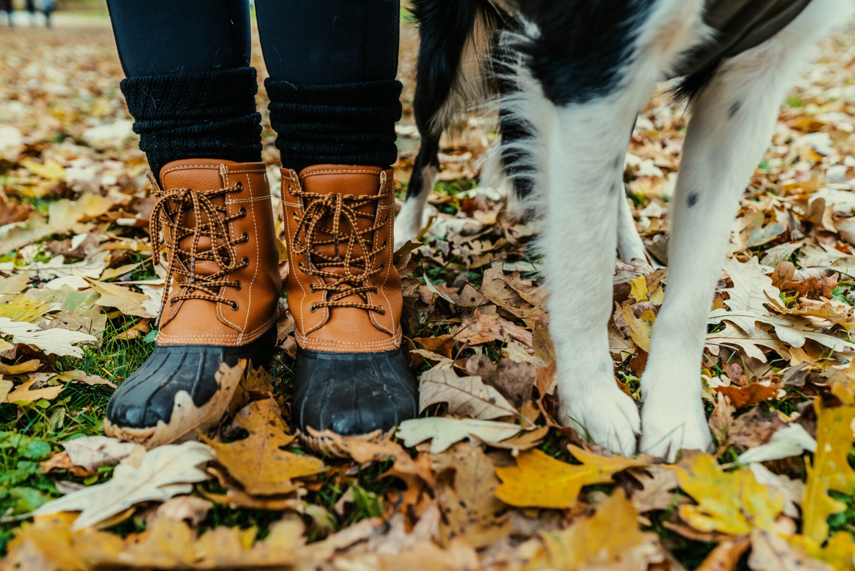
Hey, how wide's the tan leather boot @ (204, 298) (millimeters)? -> 102
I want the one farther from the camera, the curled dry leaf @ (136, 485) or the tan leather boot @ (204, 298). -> tan leather boot
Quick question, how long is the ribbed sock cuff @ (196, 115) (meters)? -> 0.120
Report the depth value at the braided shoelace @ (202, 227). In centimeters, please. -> 75.0
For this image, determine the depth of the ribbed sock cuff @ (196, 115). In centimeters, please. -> 72.9
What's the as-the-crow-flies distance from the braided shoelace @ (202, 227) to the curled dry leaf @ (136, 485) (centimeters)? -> 25.0
